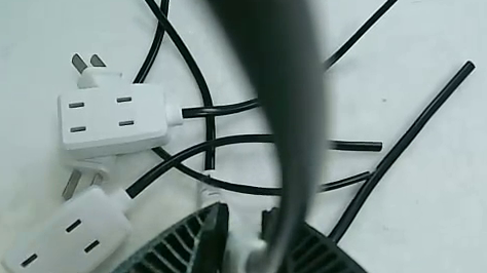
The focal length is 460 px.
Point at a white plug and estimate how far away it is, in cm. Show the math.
Pixel: (50, 258)
Edges: (53, 215), (96, 266)
Apparent size = √((96 − 53)² + (266 − 215)²) = 67 px
Real size ≈ 2.8 cm
Depth = focal length × real size / apparent size = 460 × 2.8 / 67 = 19.2 cm
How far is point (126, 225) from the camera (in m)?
0.209
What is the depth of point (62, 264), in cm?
19.6
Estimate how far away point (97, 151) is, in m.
0.219
